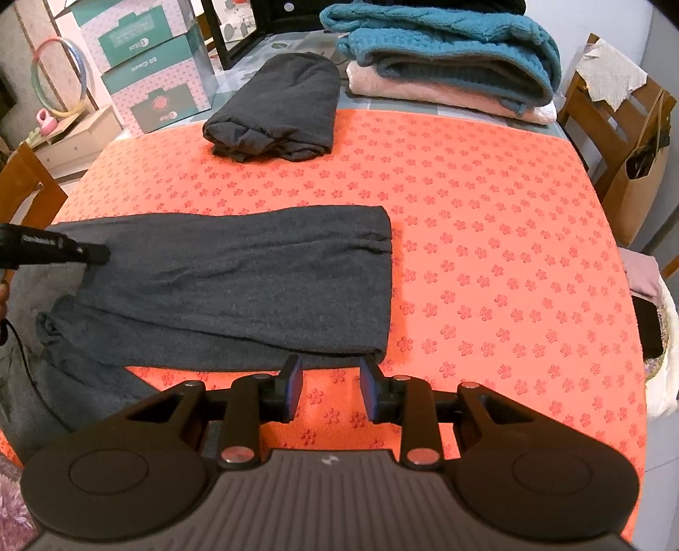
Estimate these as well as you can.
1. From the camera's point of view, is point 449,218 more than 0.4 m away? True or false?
False
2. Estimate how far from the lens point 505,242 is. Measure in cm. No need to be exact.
About 26 cm
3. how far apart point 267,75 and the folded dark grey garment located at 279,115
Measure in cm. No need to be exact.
About 13 cm
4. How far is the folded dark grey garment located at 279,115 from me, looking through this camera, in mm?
About 320 mm
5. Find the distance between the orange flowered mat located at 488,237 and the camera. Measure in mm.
About 262 mm
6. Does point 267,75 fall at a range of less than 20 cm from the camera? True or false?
False
